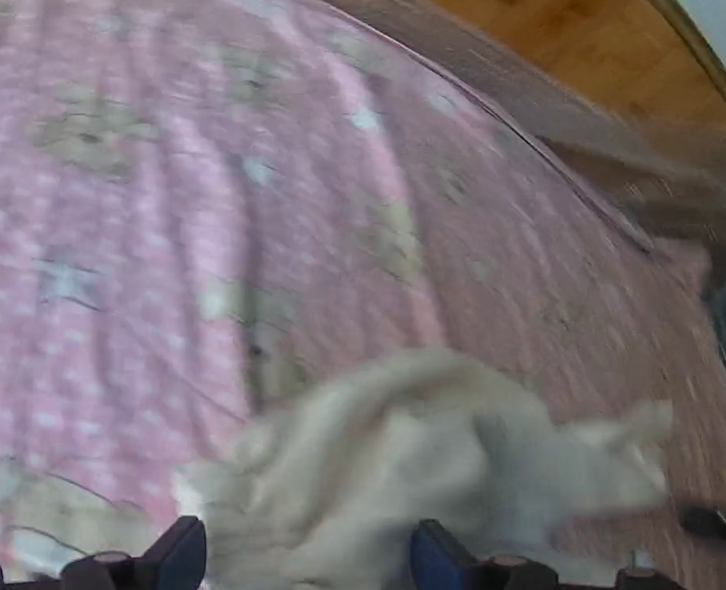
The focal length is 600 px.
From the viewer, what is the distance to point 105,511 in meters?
0.166

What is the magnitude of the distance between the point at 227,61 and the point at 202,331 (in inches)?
7.78

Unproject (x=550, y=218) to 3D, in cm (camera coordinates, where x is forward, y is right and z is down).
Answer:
(51.9, 16.7, -7.2)

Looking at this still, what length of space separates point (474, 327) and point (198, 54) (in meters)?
0.230

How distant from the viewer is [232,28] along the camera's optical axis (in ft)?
1.208

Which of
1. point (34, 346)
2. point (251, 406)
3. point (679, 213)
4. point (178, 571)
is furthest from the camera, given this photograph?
point (679, 213)

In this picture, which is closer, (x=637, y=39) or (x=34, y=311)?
(x=34, y=311)

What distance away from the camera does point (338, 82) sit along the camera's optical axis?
1.335 ft

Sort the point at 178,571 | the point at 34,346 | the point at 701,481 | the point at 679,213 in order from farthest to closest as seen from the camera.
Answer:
the point at 679,213, the point at 701,481, the point at 34,346, the point at 178,571

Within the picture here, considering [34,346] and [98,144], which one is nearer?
[34,346]

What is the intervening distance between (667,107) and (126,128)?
580mm

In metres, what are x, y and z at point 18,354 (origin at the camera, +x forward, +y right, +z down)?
(0.176, -0.114, 0.016)

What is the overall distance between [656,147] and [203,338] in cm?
58.9

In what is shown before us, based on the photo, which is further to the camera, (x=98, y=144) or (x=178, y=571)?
(x=98, y=144)

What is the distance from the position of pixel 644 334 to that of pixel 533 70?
272 mm

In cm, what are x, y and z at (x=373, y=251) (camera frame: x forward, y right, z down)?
(32.4, 0.6, -2.3)

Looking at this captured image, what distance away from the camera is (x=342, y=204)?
33.1 cm

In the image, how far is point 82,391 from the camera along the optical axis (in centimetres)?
18.4

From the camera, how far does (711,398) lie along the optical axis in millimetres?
598

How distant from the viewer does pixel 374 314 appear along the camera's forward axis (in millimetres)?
297

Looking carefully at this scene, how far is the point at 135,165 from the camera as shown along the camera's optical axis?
0.836 feet

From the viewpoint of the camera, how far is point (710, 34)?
524mm

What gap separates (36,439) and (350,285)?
0.562 ft
